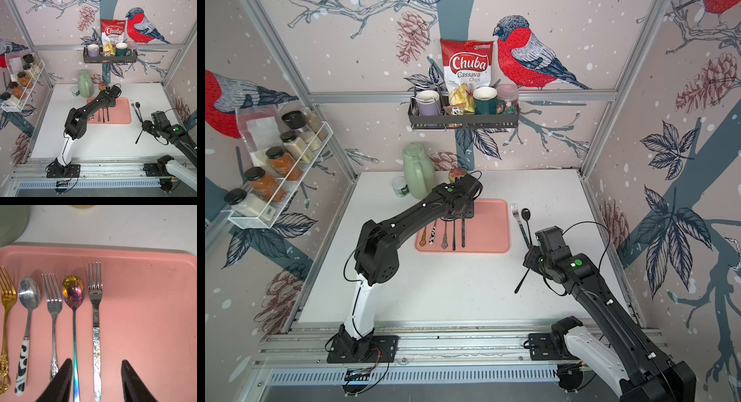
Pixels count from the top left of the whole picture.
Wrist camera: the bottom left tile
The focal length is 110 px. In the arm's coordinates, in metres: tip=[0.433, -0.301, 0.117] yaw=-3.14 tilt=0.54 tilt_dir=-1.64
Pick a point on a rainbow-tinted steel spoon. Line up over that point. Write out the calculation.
Rainbow-tinted steel spoon: pixel (74, 290)
Where the gripper would land: (95, 335)
Offset right in the image ~ -0.036 m
Offset up in the image ~ 0.073 m
Image right, in the arm's axes = (cos(yaw), sin(yaw)) = (cos(-3.14), sin(-3.14)) = (-1.000, -0.002)
Image up, in the arm's axes = (-sin(yaw), cos(yaw)) = (0.002, -1.000)
Move = offset right * image right + offset up * image up = -0.036 * (-1.000, -0.002) + 0.073 * (0.002, -1.000) = (0.036, -0.073) m
New position = tip + move = (0.433, -0.301) + (0.036, -0.073) = (0.469, -0.374) m
Distance to move = sqrt(0.036**2 + (-0.073)**2) = 0.081 m
Lined up already (within 0.02 m)? 0.081 >= 0.02, so no
